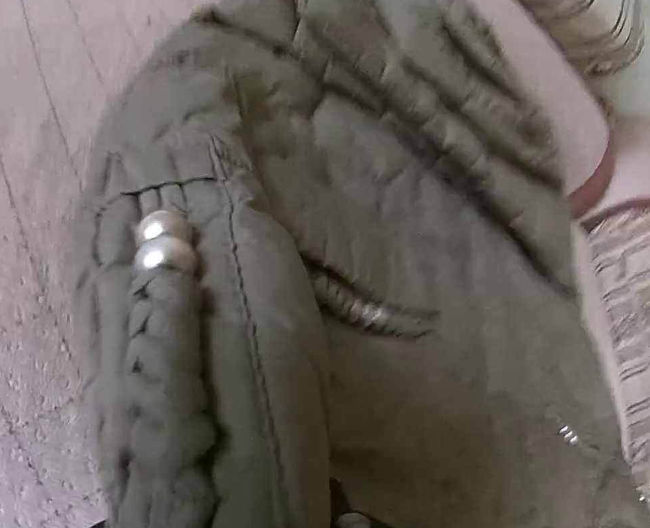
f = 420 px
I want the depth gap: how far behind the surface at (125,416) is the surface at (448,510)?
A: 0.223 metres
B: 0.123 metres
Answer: B: 0.123 metres
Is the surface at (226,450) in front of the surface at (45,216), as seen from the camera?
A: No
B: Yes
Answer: B: Yes
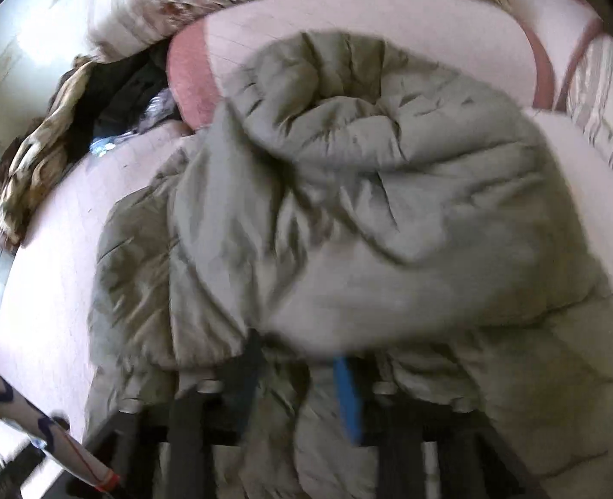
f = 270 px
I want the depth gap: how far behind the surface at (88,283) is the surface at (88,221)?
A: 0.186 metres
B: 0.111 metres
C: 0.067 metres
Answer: C: 0.067 metres
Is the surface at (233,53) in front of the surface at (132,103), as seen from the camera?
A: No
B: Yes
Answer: B: Yes
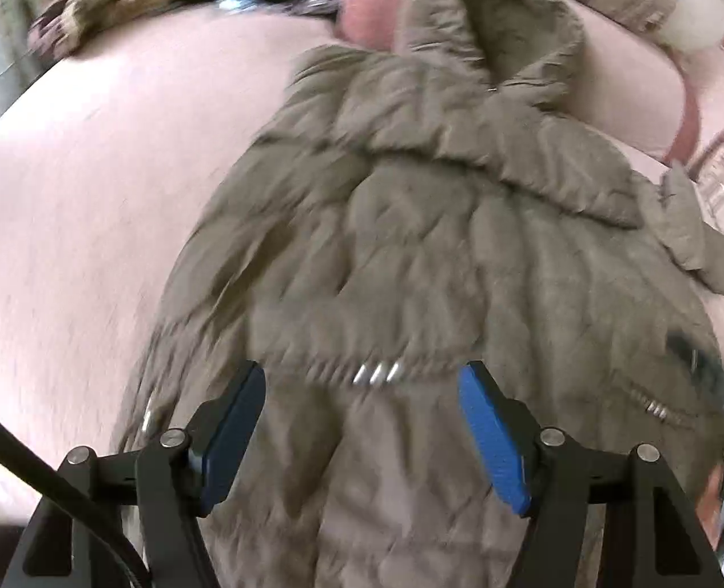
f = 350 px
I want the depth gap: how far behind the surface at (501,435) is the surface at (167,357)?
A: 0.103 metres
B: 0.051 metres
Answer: A: 0.103 metres
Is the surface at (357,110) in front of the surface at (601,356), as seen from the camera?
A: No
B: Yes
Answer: A: No
